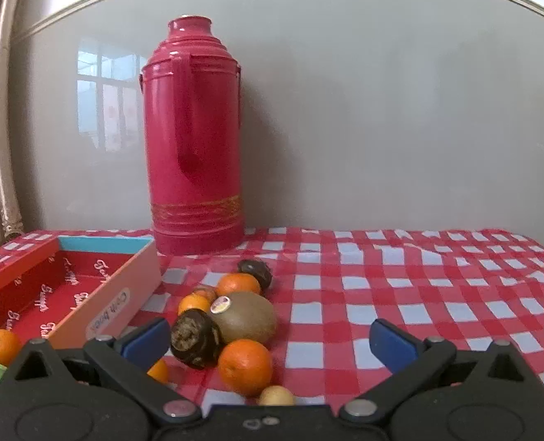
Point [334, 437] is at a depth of 45 millimetres.
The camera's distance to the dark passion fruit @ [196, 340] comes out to 210 millimetres.
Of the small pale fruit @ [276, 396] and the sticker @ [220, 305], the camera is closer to the small pale fruit.
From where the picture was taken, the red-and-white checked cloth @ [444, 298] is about 298 millimetres away.
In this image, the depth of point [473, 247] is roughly 437 millimetres.
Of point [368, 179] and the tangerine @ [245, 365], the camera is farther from point [368, 179].
